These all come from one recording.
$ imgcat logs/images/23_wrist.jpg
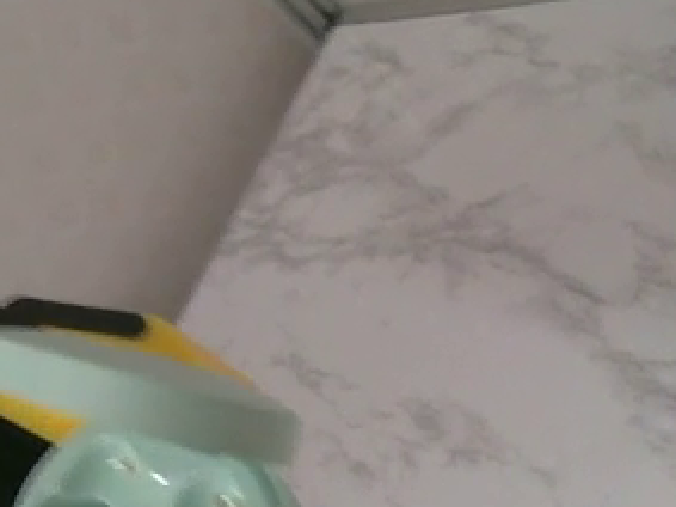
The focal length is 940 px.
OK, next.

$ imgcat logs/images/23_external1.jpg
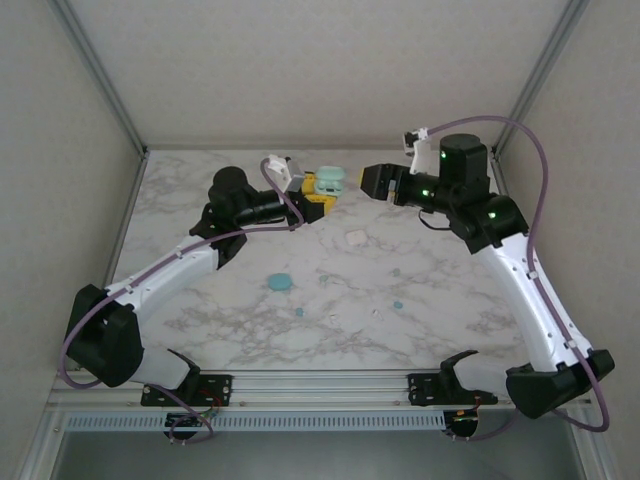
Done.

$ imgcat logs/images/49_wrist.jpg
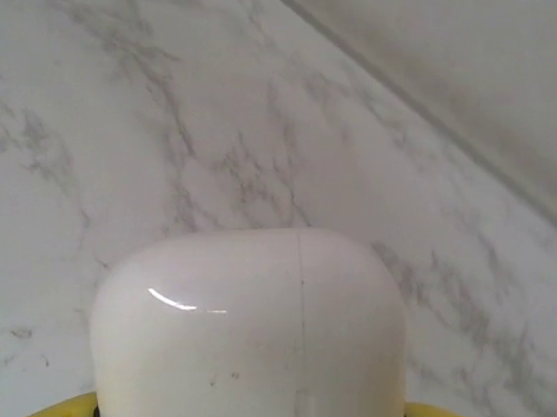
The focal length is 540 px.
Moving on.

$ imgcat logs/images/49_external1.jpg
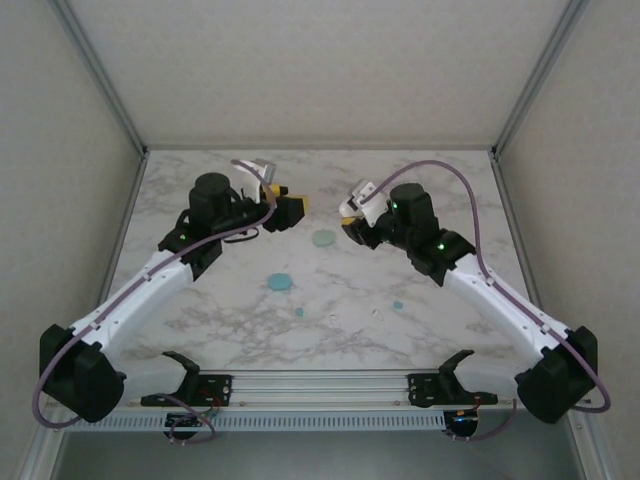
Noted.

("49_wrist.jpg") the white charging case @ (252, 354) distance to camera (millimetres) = 66
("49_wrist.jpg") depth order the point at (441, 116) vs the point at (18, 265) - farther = point at (441, 116)
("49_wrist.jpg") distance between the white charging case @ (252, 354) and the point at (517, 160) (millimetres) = 558
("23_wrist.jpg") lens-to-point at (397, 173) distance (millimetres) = 738
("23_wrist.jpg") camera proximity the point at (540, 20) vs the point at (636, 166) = point at (636, 166)
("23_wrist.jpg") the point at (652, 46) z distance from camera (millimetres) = 634
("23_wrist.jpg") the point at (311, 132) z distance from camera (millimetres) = 844
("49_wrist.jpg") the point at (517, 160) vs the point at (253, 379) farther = point at (517, 160)
